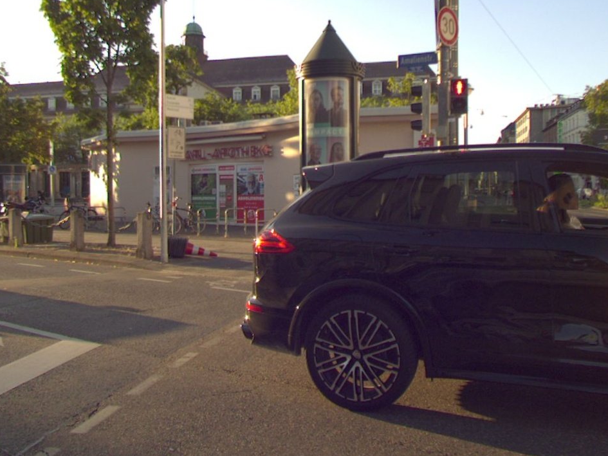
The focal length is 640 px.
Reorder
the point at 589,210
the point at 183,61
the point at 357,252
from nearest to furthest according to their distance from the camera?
the point at 357,252 < the point at 589,210 < the point at 183,61

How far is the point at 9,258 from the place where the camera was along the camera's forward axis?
15.6 m

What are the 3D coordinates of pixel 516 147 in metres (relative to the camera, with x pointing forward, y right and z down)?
(4.16, 1.35, -0.50)

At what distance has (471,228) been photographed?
157 inches

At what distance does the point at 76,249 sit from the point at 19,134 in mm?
23088

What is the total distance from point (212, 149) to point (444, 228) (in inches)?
909

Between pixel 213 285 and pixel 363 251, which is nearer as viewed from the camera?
pixel 363 251

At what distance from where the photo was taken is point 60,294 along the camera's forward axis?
9.41 meters

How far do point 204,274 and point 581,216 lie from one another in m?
8.29

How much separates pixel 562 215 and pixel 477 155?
0.74 m

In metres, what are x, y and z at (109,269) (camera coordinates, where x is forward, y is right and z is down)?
(13.06, -4.02, 0.83)

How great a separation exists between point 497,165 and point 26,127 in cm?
3232

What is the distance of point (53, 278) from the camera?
11.1m

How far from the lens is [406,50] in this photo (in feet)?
34.0

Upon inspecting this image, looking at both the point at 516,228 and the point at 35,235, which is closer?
the point at 516,228

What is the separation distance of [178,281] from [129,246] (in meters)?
6.40

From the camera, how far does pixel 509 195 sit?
4.22m

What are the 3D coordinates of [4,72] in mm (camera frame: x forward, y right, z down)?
(32493, -15738, -7944)

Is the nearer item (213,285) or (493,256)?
(493,256)

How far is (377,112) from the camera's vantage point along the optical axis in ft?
68.7

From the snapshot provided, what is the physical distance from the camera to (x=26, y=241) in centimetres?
1790

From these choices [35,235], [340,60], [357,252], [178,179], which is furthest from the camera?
[178,179]

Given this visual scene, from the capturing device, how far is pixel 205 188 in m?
26.8
